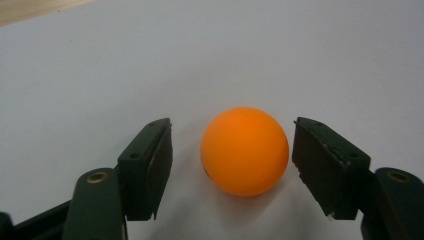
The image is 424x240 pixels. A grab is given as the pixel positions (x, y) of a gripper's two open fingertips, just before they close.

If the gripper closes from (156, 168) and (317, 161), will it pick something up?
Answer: Yes

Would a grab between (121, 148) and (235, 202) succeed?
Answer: No

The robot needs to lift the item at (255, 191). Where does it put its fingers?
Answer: [[183, 141], [300, 189]]

